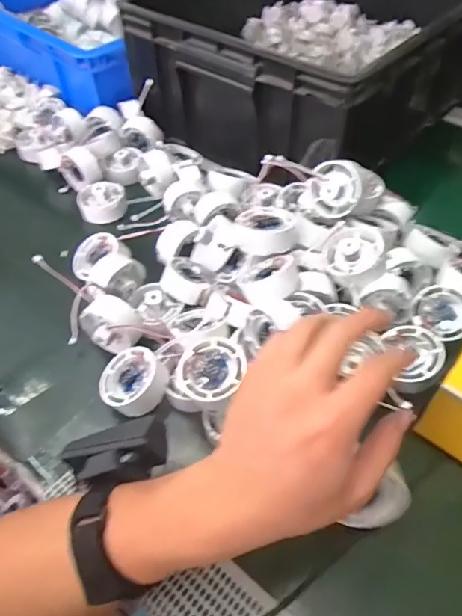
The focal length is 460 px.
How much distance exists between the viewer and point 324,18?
2.415ft

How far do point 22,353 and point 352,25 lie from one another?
2.361 ft

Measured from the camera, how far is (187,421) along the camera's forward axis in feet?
1.347

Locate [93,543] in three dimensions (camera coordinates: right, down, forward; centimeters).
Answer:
(-8.2, 13.9, 27.3)

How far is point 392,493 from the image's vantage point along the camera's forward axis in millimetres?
327

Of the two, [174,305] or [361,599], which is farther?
[174,305]

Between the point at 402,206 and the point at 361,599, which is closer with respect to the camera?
the point at 361,599

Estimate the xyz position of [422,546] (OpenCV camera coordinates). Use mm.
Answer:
(139, 172, 334)

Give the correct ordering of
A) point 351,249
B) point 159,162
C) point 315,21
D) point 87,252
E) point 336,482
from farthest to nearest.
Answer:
1. point 315,21
2. point 159,162
3. point 87,252
4. point 351,249
5. point 336,482

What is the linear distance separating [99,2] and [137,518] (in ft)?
2.821

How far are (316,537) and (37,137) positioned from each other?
0.612 m

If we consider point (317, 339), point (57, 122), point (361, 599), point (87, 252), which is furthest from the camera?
point (57, 122)

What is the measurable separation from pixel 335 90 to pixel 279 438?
0.357 m

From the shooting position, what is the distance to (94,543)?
0.273 m

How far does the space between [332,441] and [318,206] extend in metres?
0.299

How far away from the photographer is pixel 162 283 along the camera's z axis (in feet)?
1.547

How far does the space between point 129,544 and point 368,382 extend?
163 mm

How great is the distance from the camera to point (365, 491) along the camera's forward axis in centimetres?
26.0

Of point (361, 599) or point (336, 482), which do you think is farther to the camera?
point (361, 599)

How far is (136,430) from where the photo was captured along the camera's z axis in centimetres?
31.4

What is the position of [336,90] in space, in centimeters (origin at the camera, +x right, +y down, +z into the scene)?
(10.3, -21.3, 45.0)

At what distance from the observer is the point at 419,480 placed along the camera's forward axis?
0.363 meters

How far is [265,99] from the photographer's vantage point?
51.6 centimetres
